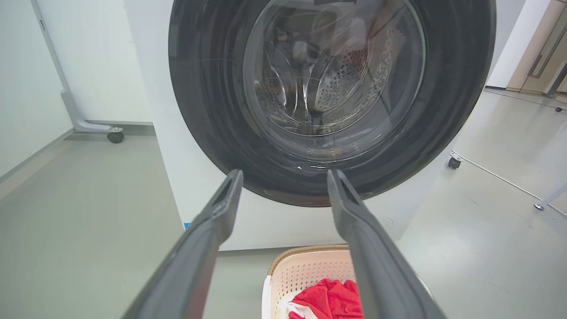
what depth is the spot at pixel column 401, row 50 at
Tell me briefly. -> Close to 14.0 inches.
what depth is the spot at pixel column 490, row 57 at
Tell me briefly. -> Close to 12.7 inches.
what depth is the spot at pixel column 98, row 196 at
Tell me briefly. -> Close to 29.4 inches.
what depth is the spot at pixel column 125, row 151 at
Tell me briefly. -> Close to 39.8 inches.
